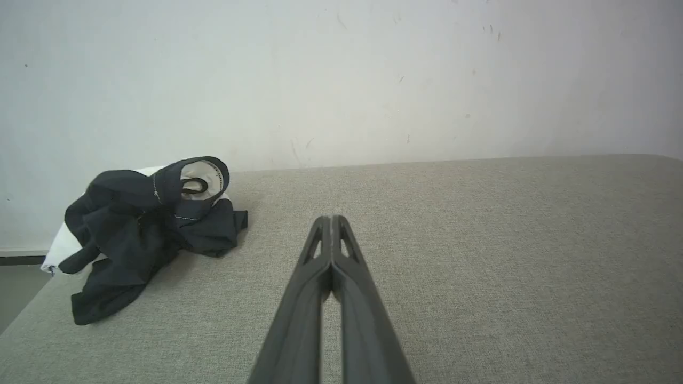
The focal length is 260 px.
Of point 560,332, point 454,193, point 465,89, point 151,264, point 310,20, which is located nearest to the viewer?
point 560,332

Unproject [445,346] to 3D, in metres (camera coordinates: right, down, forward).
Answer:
(0.084, 0.128, 0.207)

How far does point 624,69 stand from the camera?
1.701 feet

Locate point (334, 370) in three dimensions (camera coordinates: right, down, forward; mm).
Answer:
(-4, 141, 198)

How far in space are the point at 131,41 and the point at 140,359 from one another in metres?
0.549

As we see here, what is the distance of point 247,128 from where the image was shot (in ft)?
1.928

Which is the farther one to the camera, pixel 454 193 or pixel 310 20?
pixel 310 20

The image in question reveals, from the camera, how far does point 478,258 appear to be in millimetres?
271

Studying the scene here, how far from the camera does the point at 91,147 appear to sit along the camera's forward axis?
602mm

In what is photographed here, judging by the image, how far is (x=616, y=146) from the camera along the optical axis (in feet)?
2.027

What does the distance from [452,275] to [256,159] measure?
505mm

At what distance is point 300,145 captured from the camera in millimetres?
613

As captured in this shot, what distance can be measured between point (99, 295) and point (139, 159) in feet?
1.582

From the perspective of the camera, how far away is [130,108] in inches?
21.90

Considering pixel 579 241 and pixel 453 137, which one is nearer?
pixel 579 241

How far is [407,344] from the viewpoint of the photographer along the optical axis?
0.209m

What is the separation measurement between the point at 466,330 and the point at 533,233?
6.23 inches

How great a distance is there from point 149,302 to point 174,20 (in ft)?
1.580

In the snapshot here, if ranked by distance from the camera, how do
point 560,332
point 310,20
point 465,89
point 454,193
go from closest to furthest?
point 560,332 < point 454,193 < point 310,20 < point 465,89

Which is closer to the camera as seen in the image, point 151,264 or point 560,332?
point 560,332

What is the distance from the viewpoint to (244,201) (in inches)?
15.47

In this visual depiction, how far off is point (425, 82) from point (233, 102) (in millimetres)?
399

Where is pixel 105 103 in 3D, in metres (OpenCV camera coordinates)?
(-0.499, -0.175, 0.548)
